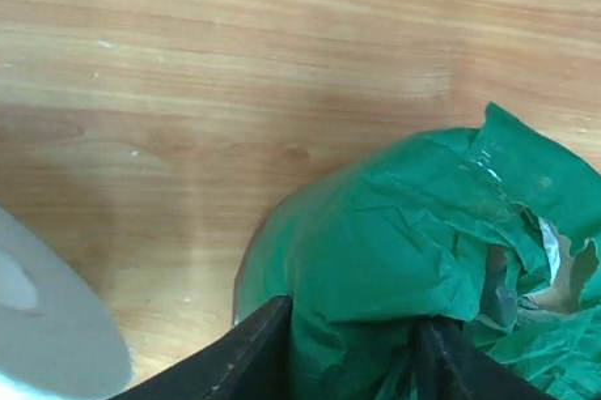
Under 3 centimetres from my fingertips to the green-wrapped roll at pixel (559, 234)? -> no
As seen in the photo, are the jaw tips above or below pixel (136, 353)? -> above
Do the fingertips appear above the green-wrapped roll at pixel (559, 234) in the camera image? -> no
